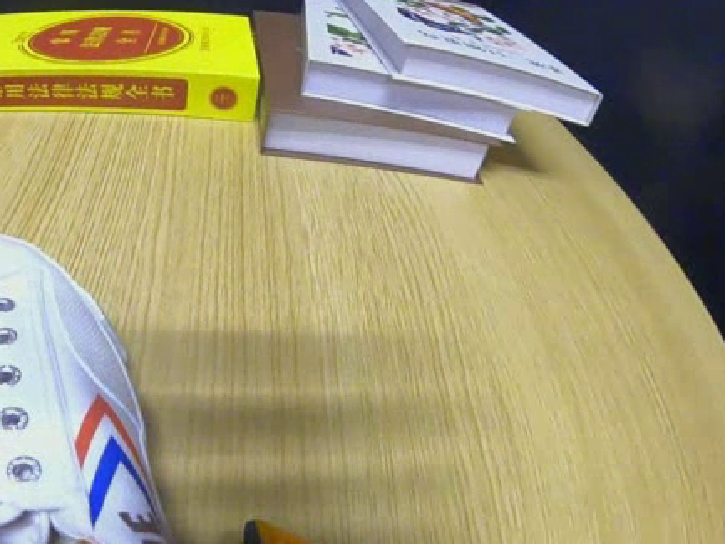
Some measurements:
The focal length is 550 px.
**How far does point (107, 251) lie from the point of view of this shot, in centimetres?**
24.0 cm

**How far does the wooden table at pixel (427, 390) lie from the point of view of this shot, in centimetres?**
23.2 cm

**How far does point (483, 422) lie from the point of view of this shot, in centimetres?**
22.8 cm

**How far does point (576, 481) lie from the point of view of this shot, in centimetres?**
22.0 cm

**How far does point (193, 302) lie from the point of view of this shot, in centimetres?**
23.1 cm

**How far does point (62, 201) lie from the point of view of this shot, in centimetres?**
25.9 cm

